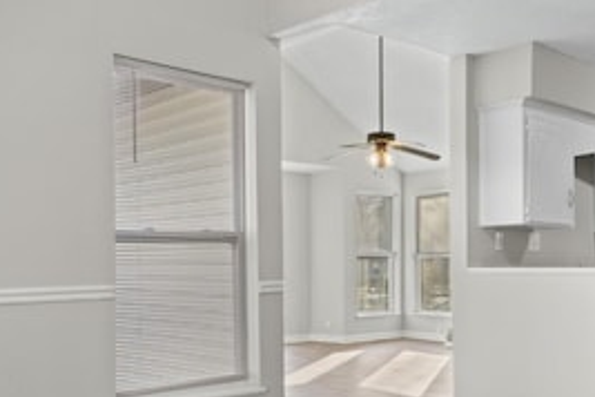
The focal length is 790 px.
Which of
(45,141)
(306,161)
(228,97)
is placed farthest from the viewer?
(306,161)

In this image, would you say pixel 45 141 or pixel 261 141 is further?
pixel 261 141

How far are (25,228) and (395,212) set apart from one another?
7.35 m

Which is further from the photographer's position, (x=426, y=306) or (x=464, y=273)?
(x=426, y=306)

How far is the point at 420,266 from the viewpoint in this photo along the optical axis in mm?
10418

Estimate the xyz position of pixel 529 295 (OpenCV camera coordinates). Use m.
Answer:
(1.27, 0.53, 4.32)

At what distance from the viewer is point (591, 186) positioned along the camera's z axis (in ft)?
19.0

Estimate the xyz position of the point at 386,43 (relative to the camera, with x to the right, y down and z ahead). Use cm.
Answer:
(92, -160, 817)

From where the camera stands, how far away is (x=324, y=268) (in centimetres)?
988

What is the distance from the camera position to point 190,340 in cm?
423

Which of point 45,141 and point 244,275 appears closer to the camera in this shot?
point 45,141

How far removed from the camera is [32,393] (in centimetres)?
353

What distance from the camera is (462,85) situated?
4.83 meters

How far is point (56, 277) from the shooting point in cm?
362

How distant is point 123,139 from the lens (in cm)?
398

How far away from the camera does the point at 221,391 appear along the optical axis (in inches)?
168

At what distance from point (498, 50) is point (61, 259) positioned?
2.79 metres

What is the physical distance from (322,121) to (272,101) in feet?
17.1

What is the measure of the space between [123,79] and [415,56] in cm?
477

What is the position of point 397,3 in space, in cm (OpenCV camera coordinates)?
(49, -96, 388)

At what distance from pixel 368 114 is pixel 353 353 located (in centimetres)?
294

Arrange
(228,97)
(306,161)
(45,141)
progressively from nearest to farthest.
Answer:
(45,141), (228,97), (306,161)

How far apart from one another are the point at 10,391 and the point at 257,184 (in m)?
1.72
